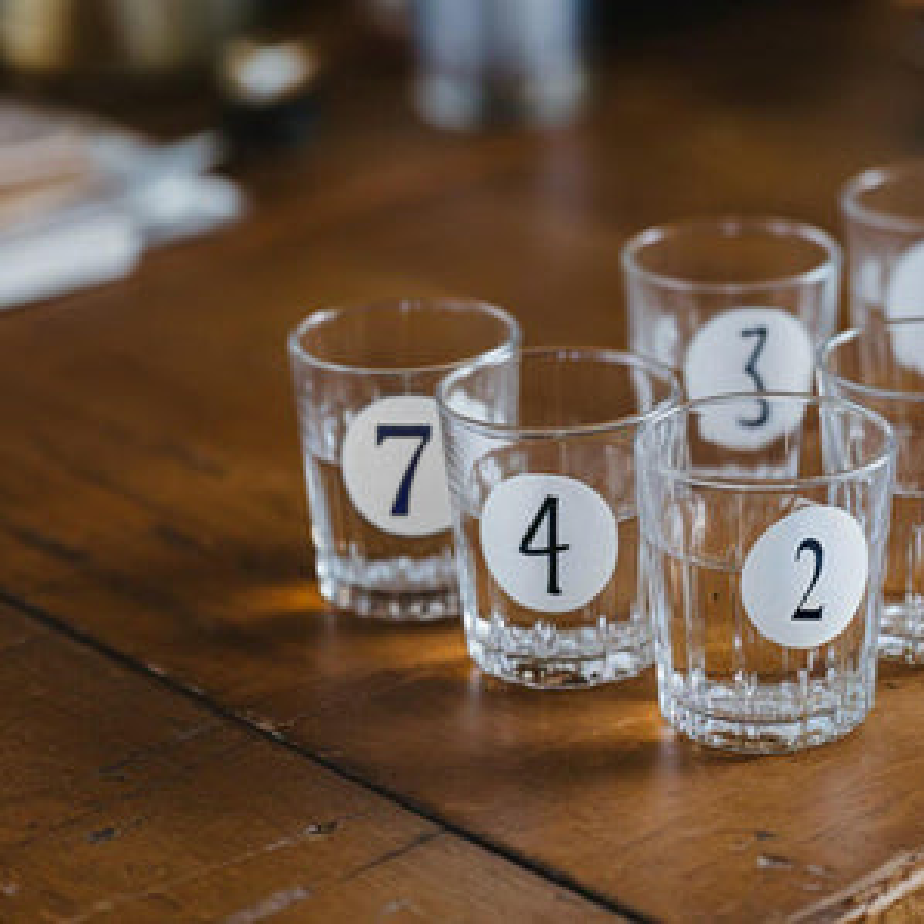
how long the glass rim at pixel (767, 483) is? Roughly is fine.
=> 3 in
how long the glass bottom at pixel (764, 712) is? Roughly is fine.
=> 2 in
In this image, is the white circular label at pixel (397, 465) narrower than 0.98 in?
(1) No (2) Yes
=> 1
